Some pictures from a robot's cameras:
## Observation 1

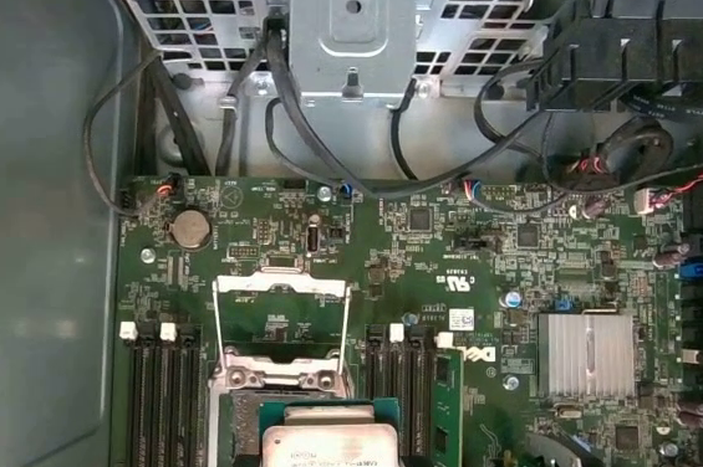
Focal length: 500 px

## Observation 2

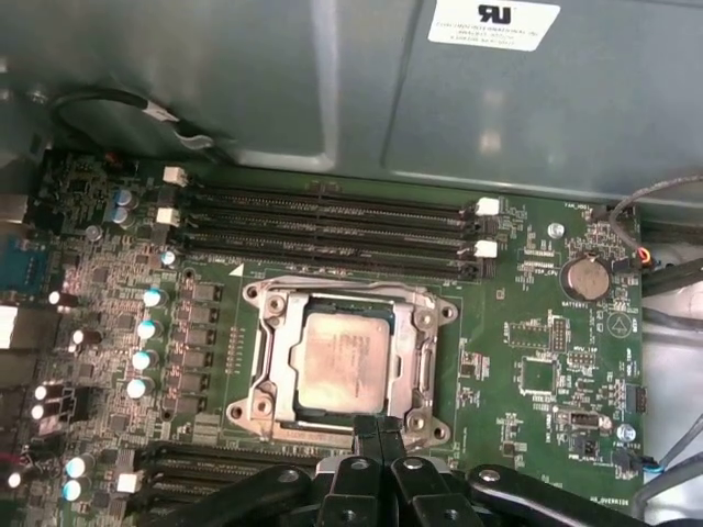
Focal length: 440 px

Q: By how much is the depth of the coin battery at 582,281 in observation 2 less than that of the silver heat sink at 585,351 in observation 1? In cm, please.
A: 4.1 cm
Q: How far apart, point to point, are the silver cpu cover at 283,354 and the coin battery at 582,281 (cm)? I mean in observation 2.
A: 14.5 cm
